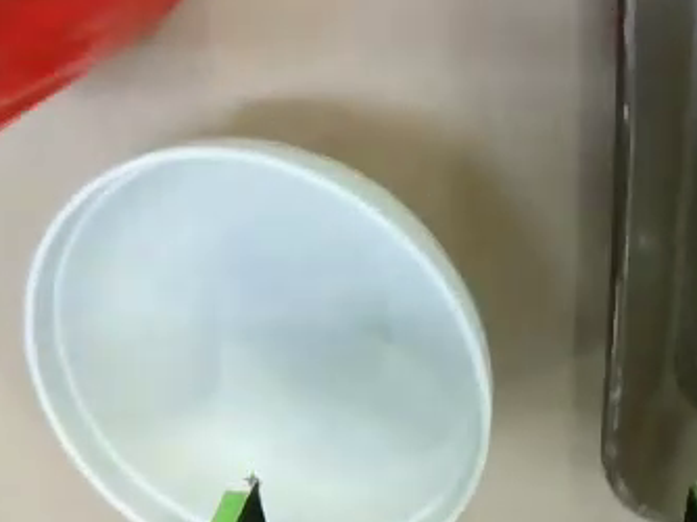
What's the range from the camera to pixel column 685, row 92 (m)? It's 0.155m away.
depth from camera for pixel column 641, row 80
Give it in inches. Roughly 5.7in from the viewpoint.
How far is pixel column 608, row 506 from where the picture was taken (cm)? Approximately 20.9cm.
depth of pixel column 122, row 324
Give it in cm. Its depth is about 20.0cm.
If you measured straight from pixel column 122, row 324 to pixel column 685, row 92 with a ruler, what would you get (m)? Somewhere around 0.154m.
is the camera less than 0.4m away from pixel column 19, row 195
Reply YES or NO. YES
